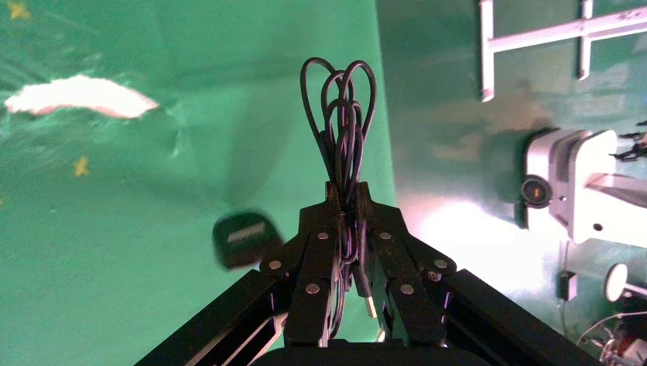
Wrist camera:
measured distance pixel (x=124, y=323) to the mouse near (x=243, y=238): 13.8 cm
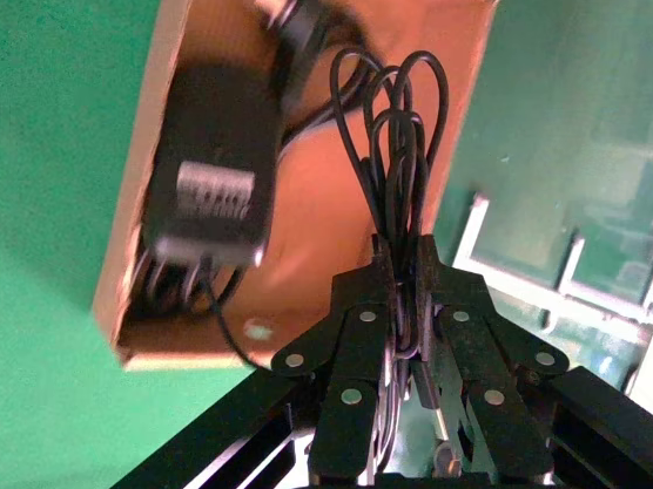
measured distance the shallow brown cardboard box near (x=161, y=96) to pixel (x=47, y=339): 13.7 cm
